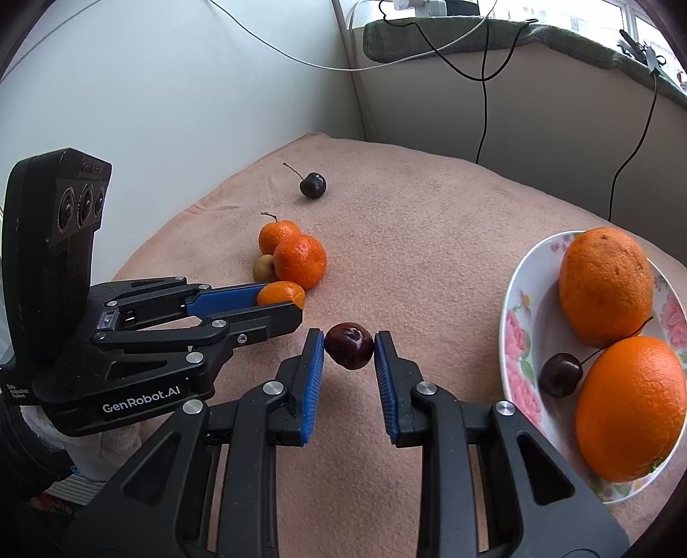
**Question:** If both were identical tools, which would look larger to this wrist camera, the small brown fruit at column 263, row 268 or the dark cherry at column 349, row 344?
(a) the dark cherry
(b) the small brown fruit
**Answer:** a

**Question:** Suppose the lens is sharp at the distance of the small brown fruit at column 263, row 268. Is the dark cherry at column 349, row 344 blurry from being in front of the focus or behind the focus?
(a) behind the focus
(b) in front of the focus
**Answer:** b

